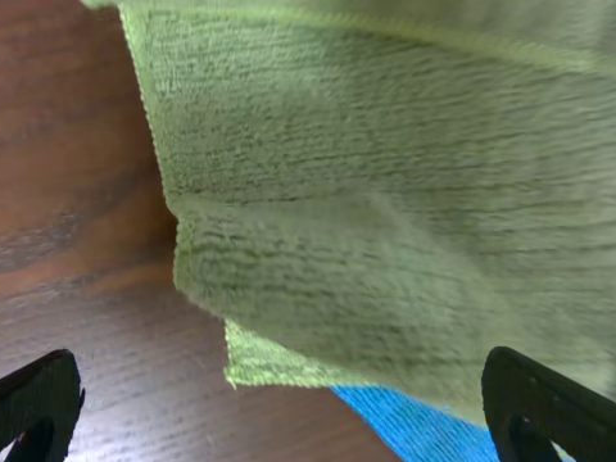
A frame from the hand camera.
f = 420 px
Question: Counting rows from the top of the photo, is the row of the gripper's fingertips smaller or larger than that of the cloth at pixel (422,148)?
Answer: Larger.

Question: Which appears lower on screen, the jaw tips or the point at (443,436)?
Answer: The point at (443,436).

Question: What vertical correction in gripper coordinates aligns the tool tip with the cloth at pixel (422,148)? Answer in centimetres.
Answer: Up 4.1 cm.

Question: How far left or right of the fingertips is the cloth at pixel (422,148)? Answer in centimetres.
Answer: Right 4.5 cm.

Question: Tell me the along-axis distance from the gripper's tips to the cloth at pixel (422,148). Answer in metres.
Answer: 0.056 m.

